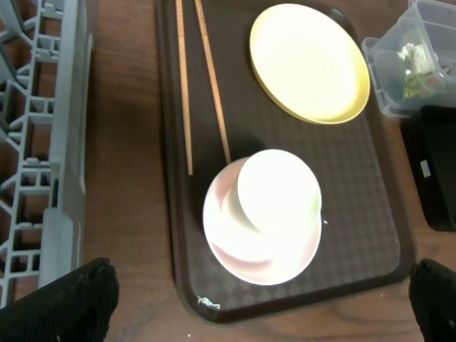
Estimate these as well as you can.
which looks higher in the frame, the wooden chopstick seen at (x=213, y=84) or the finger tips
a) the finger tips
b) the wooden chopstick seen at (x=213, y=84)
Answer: b) the wooden chopstick seen at (x=213, y=84)
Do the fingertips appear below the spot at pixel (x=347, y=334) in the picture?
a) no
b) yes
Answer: a) no
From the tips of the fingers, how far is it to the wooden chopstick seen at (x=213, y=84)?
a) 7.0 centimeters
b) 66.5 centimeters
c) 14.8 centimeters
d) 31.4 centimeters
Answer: d) 31.4 centimeters
